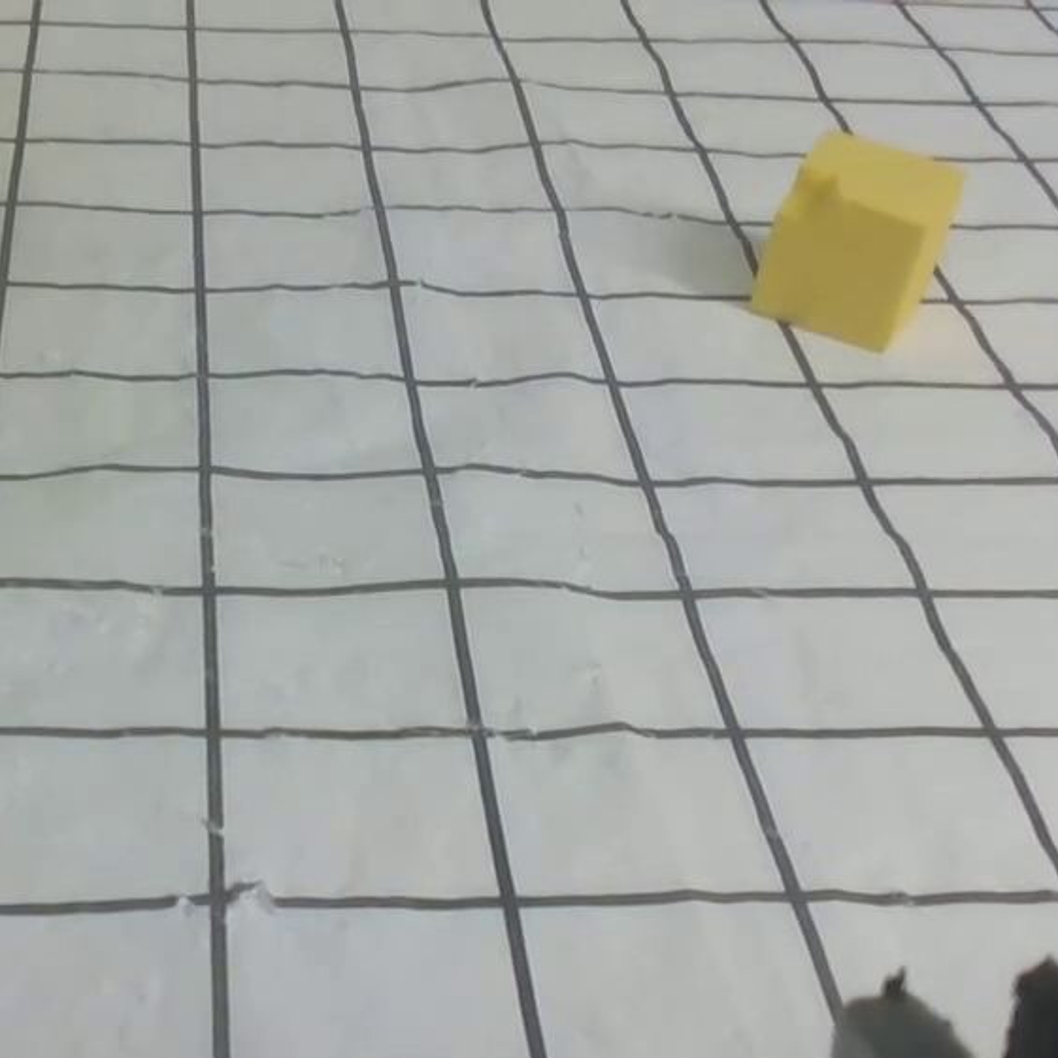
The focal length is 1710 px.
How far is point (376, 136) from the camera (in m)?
0.495
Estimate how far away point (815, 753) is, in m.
0.315
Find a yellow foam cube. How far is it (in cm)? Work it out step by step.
Pixel: (868, 210)
Opposite edges: (826, 334), (888, 146)
Apparent size = sqrt((888 - 826)^2 + (334 - 146)^2) = 198 px
Physical size: about 4.6 cm
Depth = focal length * physical size / apparent size = 1710 * 4.6 / 198 = 39.7 cm
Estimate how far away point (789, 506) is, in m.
0.370
